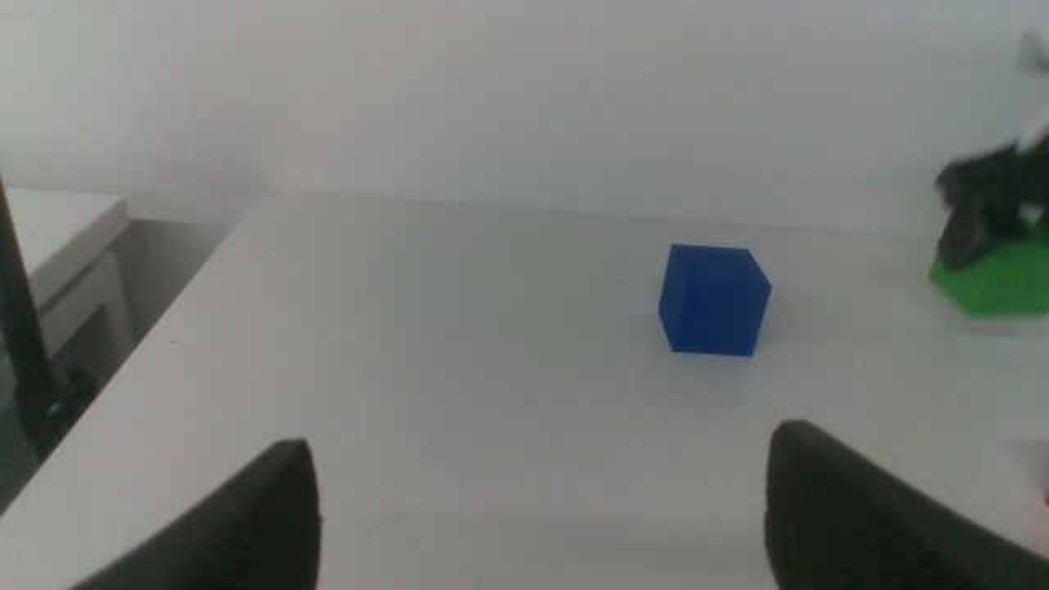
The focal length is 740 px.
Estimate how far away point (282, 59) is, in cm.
59.4
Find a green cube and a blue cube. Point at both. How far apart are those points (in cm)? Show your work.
Green cube: at (1000, 287), depth ≈ 44.7 cm
Blue cube: at (715, 284), depth ≈ 43.6 cm
Offset in the image plane ≈ 17.3 cm
Depth offset = 44.7 - 43.6 = 1.1 cm
Total distance = sqrt(offset in the image plane^2 + depth offset^2) = sqrt(17.3^2 + 1.1^2) = 17.3 cm
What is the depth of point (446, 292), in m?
0.516
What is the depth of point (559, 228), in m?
0.628
